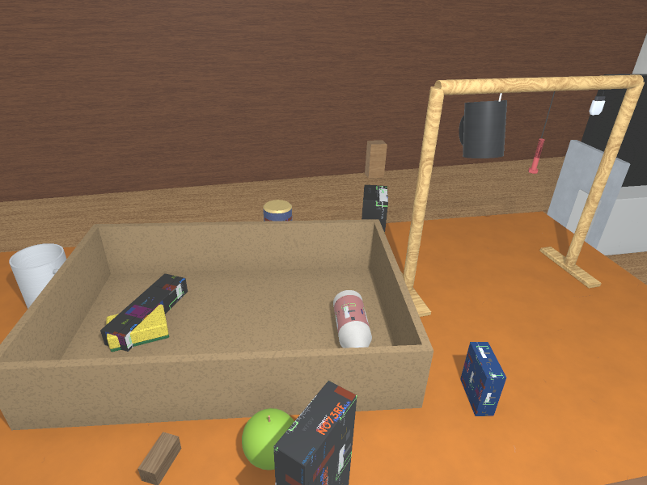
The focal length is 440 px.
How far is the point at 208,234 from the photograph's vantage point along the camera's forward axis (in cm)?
92.4

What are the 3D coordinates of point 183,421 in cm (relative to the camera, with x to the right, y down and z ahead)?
(-20.7, 26.4, 64.2)

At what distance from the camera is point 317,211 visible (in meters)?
2.773

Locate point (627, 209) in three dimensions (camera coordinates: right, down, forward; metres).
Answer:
(1.572, -0.169, 2.251)

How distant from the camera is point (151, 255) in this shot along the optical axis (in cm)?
94.0

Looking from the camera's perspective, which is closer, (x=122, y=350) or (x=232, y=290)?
(x=122, y=350)

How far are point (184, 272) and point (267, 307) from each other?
226 mm

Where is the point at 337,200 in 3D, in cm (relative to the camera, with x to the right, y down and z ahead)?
(9.5, -27.9, 291.6)

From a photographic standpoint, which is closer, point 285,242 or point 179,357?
point 179,357

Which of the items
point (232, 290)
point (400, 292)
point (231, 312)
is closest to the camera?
point (400, 292)

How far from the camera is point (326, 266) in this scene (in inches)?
39.05

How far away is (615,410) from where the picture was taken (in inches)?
26.75

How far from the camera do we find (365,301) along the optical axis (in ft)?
2.928

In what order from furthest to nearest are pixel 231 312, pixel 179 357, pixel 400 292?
pixel 231 312, pixel 400 292, pixel 179 357

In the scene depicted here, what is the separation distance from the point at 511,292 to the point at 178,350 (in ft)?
2.253

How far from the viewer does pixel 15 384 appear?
57.9cm

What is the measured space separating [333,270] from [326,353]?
396mm

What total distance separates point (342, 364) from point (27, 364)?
418 millimetres

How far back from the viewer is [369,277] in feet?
3.173

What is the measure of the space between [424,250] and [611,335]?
418mm

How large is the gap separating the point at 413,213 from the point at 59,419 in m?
0.659

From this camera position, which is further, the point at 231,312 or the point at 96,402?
the point at 231,312

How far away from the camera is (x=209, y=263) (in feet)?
3.157
